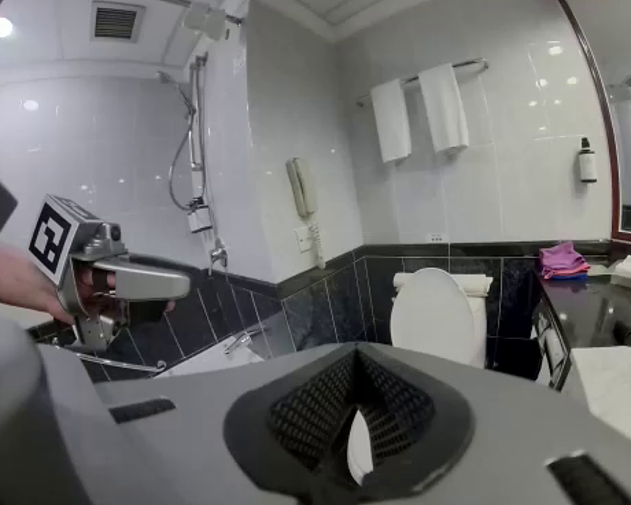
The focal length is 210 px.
Question: What's the camera's distance to the point at (233, 235)? I need it in cm. A rough figure will do.
Answer: 88 centimeters, roughly.

Question: The point at (183, 157) or the point at (535, 179): which one is nearer the camera?
Answer: It looks like the point at (535, 179) is nearer.

Question: How far away does the point at (295, 367) sit from the point where this was shot? I need it in cm. A rough figure will do.
Answer: About 9 centimeters from the camera.

Question: What's the camera's distance to the point at (421, 72)? I need it in cm. A rough figure will do.
Answer: Close to 59 centimeters.

Question: What's the camera's distance to the point at (501, 338)? I need it in cm. A rough figure will do.
Answer: Around 70 centimeters.

